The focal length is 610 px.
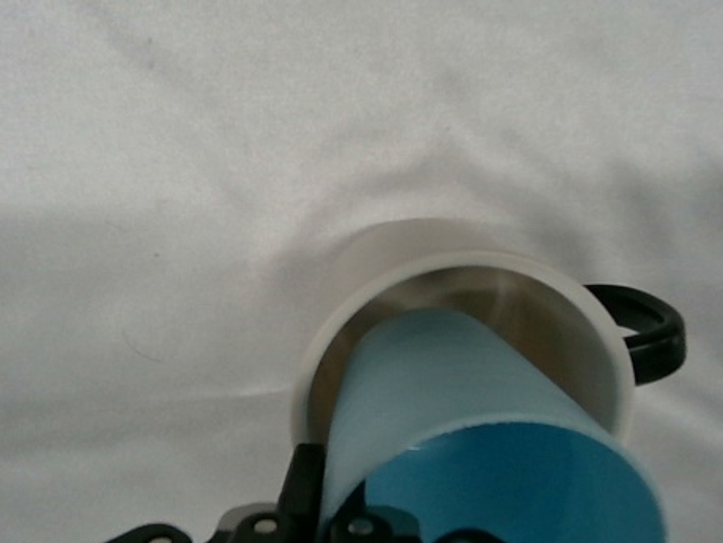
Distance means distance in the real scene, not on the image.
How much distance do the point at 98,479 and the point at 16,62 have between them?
6.49 inches

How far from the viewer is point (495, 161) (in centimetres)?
23.6

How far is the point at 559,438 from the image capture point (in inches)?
7.09

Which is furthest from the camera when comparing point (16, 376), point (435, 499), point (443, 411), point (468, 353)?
point (16, 376)

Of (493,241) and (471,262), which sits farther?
(493,241)

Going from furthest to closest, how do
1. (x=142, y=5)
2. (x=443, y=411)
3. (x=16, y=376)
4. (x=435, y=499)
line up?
(x=16, y=376) → (x=142, y=5) → (x=435, y=499) → (x=443, y=411)

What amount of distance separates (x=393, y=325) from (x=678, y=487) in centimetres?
17.1

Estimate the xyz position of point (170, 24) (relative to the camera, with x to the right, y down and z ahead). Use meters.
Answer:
(-0.069, -0.089, 0.220)

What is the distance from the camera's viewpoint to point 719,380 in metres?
0.260

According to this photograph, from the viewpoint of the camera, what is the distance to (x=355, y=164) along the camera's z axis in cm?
23.3

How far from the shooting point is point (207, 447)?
25.1cm

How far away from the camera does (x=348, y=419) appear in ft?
0.482

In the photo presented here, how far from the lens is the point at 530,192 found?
0.239 meters

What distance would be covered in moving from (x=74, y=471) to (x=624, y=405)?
8.34 inches

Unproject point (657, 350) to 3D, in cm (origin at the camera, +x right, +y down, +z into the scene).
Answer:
(9.7, 2.6, 19.8)

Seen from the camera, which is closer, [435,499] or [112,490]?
[435,499]

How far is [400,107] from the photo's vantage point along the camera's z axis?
0.230m

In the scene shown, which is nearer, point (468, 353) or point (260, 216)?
point (468, 353)

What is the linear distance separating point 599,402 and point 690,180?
10.7 cm

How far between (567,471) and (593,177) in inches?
4.72

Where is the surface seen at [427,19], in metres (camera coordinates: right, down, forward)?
(0.025, -0.093, 0.224)

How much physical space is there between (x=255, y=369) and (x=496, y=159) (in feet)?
0.414

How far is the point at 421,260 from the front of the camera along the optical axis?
19.4 cm
